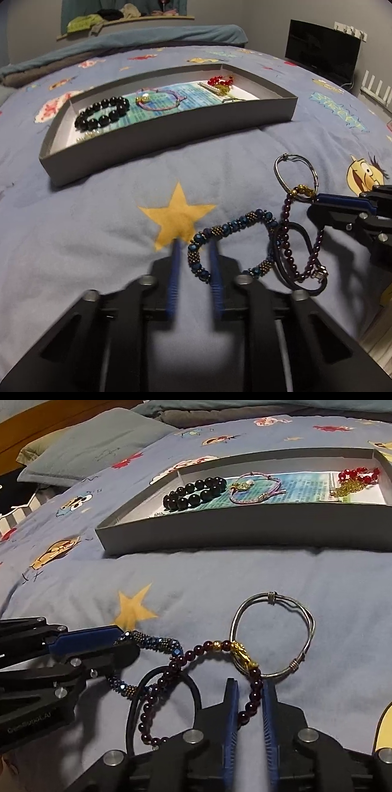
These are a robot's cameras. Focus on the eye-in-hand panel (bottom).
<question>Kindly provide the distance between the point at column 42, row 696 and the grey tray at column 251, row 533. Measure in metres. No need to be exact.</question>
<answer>0.17</answer>
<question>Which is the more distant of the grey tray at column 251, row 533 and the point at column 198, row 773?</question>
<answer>grey tray at column 251, row 533</answer>
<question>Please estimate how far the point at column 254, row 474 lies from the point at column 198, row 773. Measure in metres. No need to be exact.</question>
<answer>0.36</answer>
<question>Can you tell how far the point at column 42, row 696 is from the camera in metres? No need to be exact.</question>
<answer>0.10</answer>
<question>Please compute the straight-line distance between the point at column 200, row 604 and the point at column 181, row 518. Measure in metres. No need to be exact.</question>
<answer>0.08</answer>
